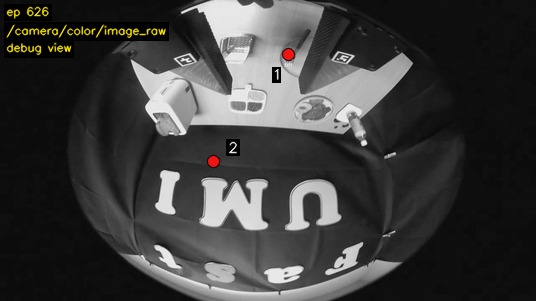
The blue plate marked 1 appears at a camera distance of 13 in.
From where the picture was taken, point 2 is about 28 in away.
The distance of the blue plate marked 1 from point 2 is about 27 in.
